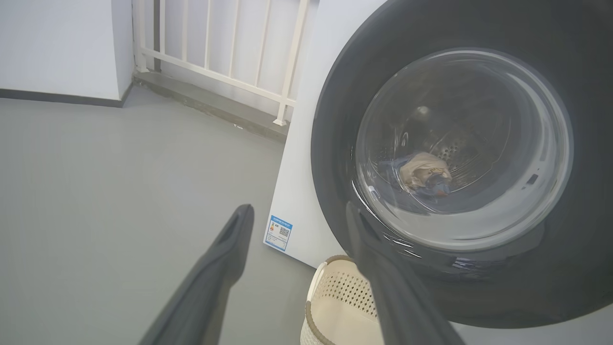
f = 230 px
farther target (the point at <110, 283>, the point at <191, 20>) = point at <191, 20>
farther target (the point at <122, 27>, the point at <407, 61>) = point at <122, 27>
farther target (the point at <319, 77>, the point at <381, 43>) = point at <319, 77>
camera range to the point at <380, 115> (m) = 0.49
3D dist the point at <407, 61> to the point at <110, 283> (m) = 0.77
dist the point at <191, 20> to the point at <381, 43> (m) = 1.53
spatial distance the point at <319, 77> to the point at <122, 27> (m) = 1.56
